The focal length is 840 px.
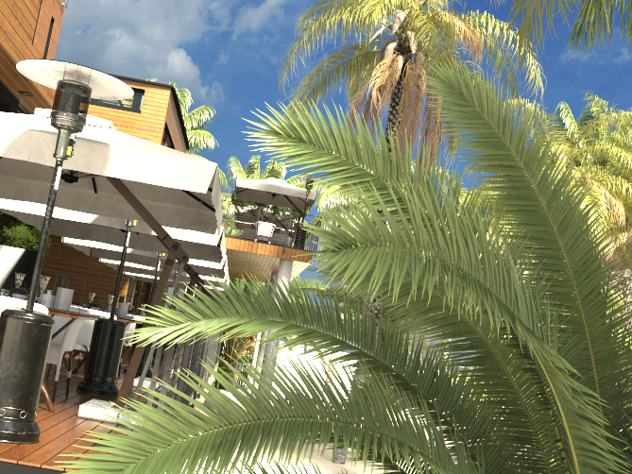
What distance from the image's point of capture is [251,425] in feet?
10.0

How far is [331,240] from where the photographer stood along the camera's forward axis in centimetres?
240

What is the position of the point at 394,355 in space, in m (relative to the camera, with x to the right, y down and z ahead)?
(0.40, 0.61, 4.29)

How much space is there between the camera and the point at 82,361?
979cm

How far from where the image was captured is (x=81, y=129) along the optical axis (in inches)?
195

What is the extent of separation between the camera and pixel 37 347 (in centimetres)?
469

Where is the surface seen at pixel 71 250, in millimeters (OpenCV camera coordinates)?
(-6536, 365, 22113)

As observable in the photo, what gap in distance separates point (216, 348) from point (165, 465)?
15.6 meters

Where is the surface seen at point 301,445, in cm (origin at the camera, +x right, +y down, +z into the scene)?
(-5, 74, 297)

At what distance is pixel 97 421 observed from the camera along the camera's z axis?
6.04m

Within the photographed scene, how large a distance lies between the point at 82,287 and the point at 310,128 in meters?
19.3

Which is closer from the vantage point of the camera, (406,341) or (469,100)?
(406,341)

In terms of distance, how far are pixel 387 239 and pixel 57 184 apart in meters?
2.89

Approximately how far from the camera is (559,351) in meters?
4.06

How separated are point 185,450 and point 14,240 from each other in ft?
47.8

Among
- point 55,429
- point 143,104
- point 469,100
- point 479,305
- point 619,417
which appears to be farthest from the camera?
point 143,104

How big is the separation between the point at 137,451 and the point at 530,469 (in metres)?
2.30

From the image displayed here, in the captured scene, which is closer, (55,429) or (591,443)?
(591,443)

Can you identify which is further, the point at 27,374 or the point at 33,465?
the point at 27,374

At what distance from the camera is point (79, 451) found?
4671mm

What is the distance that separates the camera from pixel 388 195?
389 centimetres

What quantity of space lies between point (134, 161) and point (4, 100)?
4.27 m

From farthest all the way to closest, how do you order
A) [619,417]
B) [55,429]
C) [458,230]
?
[55,429], [619,417], [458,230]
